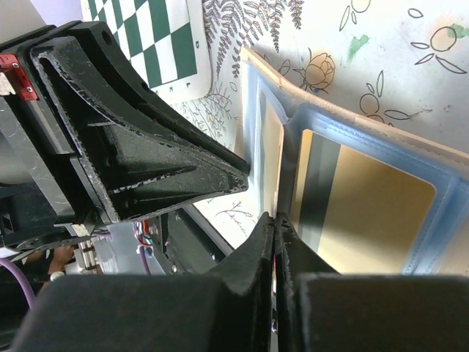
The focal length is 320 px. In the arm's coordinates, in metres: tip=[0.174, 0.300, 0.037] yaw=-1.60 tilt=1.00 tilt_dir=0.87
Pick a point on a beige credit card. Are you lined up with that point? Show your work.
Beige credit card: at (361, 203)
Where the gripper would land, going straight down: (300, 209)
Error right in the image ≈ 0.032 m
Error up in the image ≈ 0.012 m
Image right, in the arm's axes = (cos(yaw), sin(yaw)) = (cos(-1.60), sin(-1.60)) = (-0.029, -1.000)
Image up, in the arm's axes = (-sin(yaw), cos(yaw)) = (1.000, -0.029)
Move = error right · image right + error up · image up = 0.032 · (-0.029, -1.000) + 0.012 · (1.000, -0.029) = (0.011, -0.032) m
Goal = tip + move = (0.174, 0.300) + (0.011, -0.032) = (0.185, 0.268) m
Distance to move = √(0.011² + (-0.032)²) = 0.034 m
Lined up (within 0.02 m)? 0.034 ≥ 0.02, so no
